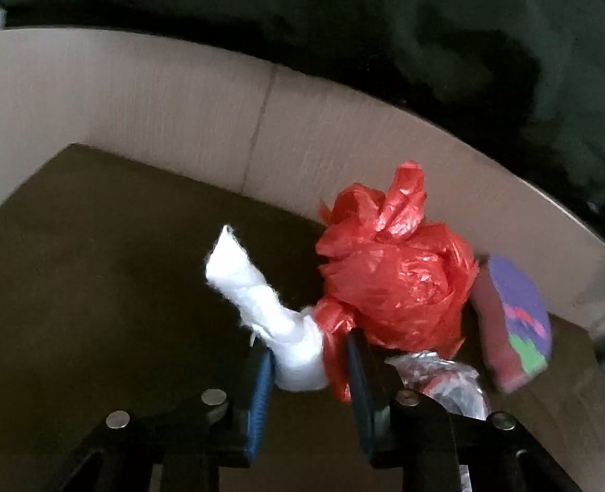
distance camera to the spot at pixel <102, 358>:
0.12 m.
the spot at pixel <455, 230> range from camera:
0.23 m.
nearest to cam (the spot at pixel <258, 237>|the spot at pixel <475, 23>):
The spot at pixel <475, 23>.
